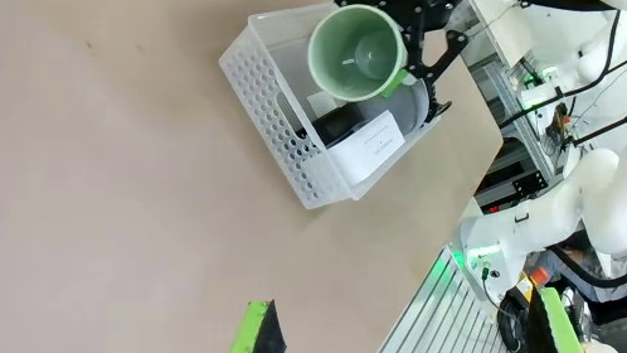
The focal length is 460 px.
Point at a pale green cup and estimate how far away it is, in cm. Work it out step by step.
Pixel: (356, 52)
Edge pixels: (343, 7), (367, 97)
Span in pixels = √((367 - 343)² + (97 - 7)²) = 93 px
Physical span ≈ 9.0 cm
Distance from the camera = focal length · physical span / span in pixels = 460 · 9.0 / 93 = 44.5 cm
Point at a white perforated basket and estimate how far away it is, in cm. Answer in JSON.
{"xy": [263, 64], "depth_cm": 43.7}
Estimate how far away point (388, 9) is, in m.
0.434
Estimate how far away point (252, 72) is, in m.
0.451
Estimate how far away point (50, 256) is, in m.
0.272
